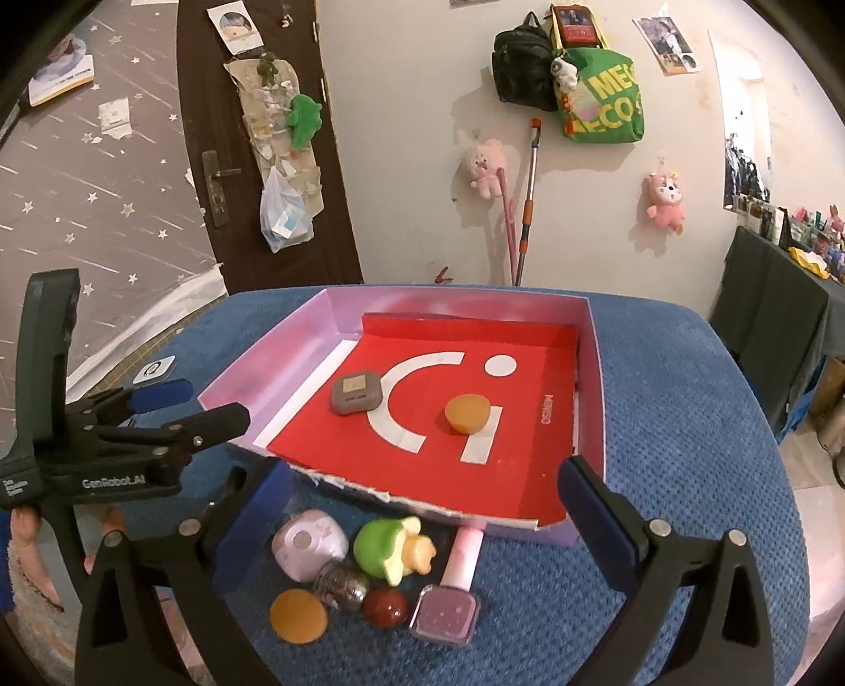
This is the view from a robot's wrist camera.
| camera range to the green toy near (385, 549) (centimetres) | 16.3 |
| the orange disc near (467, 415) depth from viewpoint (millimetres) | 262 |
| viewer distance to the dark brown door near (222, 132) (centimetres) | 67.8 |
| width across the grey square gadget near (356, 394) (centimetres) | 5.1 |
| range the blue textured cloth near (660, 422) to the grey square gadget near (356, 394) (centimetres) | 28.5 |
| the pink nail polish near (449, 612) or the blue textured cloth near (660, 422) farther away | blue textured cloth |
